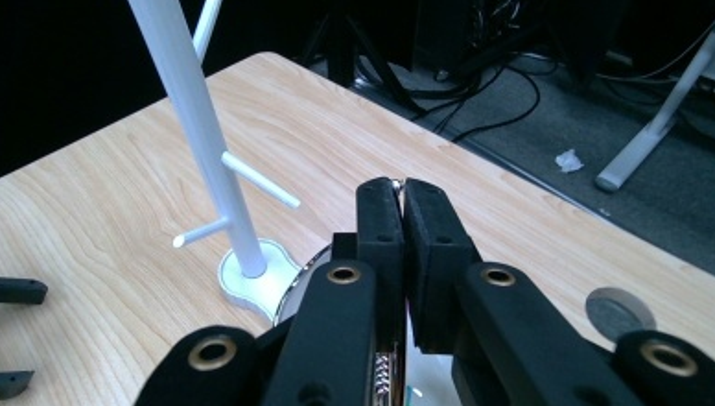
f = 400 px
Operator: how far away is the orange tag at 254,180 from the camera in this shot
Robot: Not visible
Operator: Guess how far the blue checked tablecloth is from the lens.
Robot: Blue checked tablecloth not found
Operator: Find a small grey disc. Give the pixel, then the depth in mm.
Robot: 616,312, 322 millimetres
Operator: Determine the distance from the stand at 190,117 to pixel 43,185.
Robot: 329 millimetres
